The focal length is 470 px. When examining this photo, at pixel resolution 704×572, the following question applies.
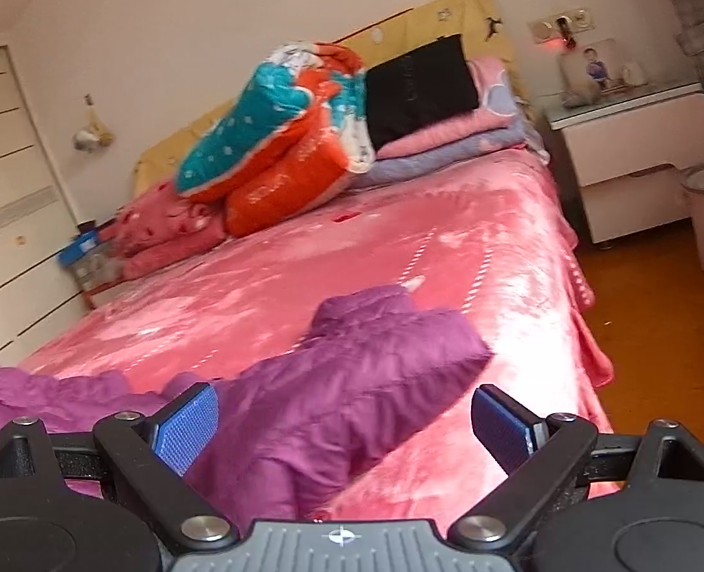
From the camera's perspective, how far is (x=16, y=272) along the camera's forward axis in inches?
88.36

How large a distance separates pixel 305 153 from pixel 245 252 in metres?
0.335

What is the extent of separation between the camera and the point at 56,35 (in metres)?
2.116

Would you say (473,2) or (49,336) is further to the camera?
(49,336)

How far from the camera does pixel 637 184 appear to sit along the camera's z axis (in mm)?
1208

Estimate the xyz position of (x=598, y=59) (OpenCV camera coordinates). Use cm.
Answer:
(85.8, -79.3, 135.2)

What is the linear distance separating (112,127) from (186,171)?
3.680 feet

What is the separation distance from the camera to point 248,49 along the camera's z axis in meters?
1.813

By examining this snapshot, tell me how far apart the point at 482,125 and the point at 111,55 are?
1994mm

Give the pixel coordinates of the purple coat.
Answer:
(346, 383)

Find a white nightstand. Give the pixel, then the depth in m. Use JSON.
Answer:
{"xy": [633, 154], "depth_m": 1.155}

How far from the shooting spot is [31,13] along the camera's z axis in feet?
6.878

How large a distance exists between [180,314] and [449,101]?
0.927 meters

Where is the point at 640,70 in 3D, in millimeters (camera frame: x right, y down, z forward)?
(987, -744, 1274)

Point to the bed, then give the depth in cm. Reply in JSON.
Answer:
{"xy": [372, 255], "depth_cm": 88.0}

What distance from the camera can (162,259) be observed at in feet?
5.767

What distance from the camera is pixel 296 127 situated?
1.287 meters

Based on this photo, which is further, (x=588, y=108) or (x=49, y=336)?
(x=49, y=336)

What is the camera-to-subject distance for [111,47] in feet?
6.681
